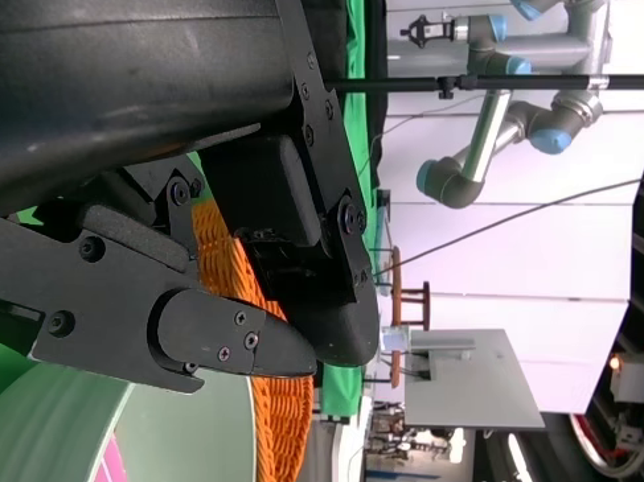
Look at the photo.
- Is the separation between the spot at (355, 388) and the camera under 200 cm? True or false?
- true
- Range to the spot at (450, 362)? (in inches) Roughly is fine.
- 65 in
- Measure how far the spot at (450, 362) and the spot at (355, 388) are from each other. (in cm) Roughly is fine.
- 64 cm
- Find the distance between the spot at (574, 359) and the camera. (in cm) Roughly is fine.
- 235 cm
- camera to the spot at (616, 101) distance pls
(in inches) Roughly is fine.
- 76 in
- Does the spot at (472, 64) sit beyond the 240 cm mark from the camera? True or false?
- false
